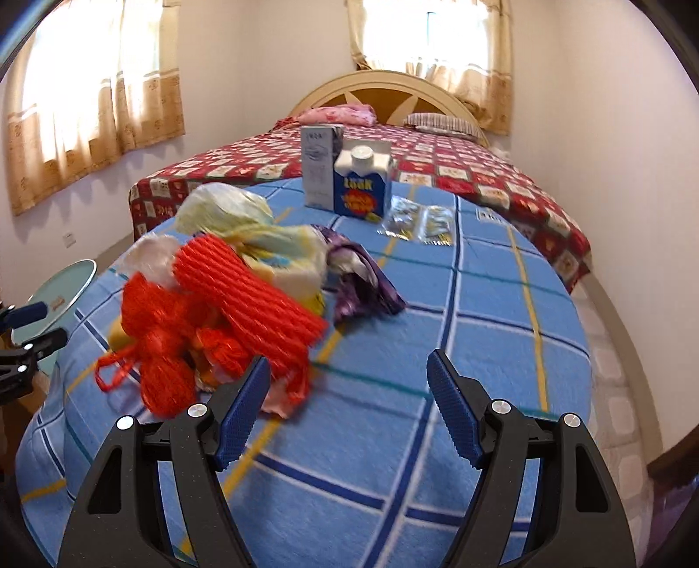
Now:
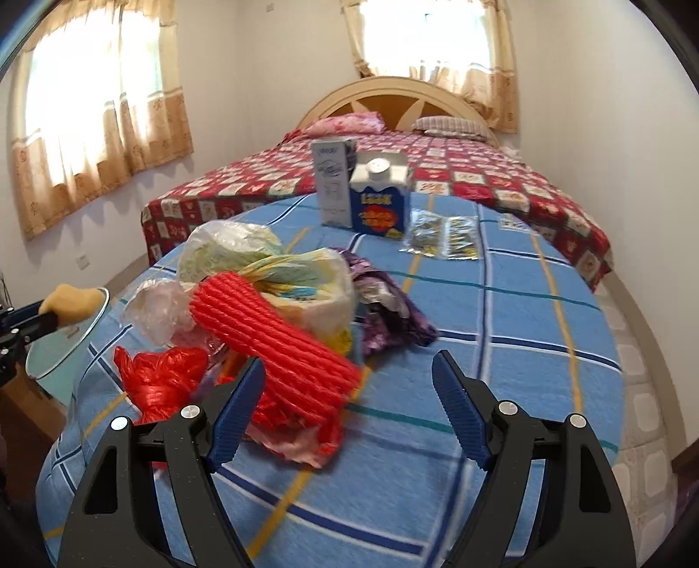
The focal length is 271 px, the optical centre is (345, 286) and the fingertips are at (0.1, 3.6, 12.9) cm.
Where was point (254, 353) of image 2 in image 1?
[227, 306]
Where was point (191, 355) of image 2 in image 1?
[174, 304]
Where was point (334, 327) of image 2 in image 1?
[308, 289]
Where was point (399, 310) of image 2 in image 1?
[370, 280]
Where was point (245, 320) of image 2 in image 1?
[222, 277]
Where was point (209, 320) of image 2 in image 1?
[189, 273]
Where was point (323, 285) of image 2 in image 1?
[299, 257]
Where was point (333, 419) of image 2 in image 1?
[301, 372]
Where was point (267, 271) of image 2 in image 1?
[253, 236]
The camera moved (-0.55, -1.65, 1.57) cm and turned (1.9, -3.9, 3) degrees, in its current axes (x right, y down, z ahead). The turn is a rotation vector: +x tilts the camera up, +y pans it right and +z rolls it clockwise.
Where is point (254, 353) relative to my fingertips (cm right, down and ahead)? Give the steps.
Match in image 1: (227, 306)
Lens distortion: too large to triangulate
Depth by eye ≈ 13.5 cm
Right of the camera ≈ -4.8 cm
Down from the camera ≈ 3.5 cm
From the fingertips = (right, down, depth) - fingertips = (-4.8, 3.5, 13.5) - (0.1, 3.6, 12.9) = (-4.9, -0.1, 0.6) cm
Would the fingertips close on that exact spot? maybe
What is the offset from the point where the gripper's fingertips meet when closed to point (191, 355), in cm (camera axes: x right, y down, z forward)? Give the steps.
Match in image 1: (174, 304)
Lens distortion: too large to triangulate
Depth by eye ≈ 16.1 cm
Right of the camera ≈ -10.7 cm
Down from the camera ≈ 4.8 cm
From the fingertips = (right, down, depth) - fingertips = (-10.7, 4.8, 16.1) - (0.1, 3.6, 12.9) = (-10.8, 1.2, 3.2) cm
Would the fingertips close on that exact spot? no
